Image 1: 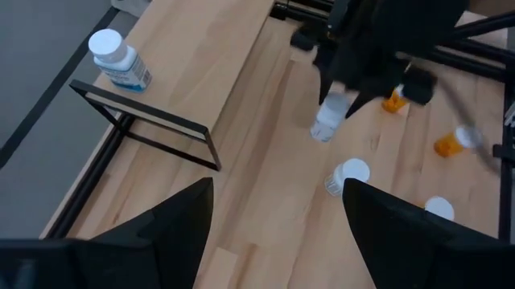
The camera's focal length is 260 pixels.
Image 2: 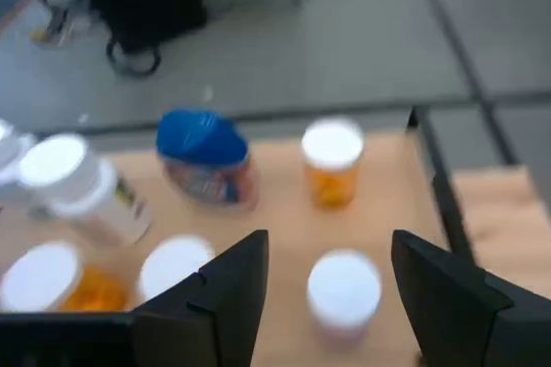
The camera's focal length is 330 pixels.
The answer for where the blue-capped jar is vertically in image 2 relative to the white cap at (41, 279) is up.
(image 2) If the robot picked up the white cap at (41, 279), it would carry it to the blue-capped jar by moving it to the right in the frame.
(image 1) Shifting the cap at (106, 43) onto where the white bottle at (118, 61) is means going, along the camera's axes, 0.8 cm right, 1.7 cm down and 1.2 cm forward.
